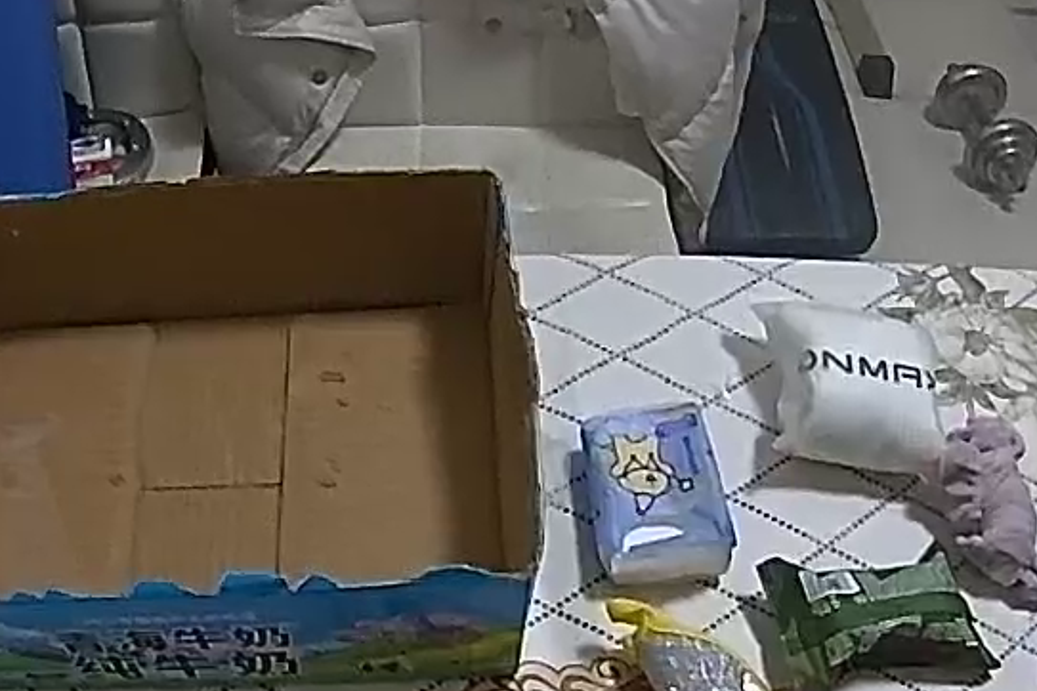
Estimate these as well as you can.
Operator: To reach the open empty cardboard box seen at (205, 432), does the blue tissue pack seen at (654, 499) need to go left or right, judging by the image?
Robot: Left
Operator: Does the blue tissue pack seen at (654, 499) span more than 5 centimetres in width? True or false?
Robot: True
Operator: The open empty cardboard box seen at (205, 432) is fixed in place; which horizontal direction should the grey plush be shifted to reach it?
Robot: Left
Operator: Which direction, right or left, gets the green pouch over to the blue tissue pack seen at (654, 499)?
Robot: Left
